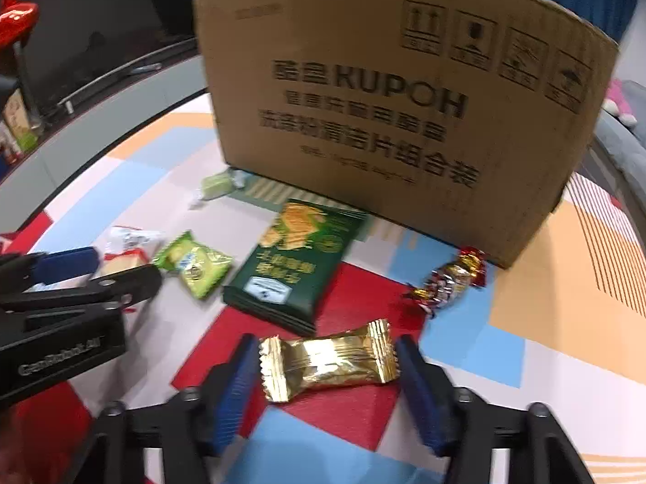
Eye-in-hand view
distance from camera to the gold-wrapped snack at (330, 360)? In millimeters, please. 113 mm.
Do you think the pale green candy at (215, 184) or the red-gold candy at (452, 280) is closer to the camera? The red-gold candy.
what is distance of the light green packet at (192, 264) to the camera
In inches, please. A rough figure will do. 6 in.
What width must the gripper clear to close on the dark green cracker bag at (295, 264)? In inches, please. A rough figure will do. 2 in.
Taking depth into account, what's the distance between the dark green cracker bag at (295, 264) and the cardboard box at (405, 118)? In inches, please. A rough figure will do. 4 in.
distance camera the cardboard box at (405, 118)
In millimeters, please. 119 mm.
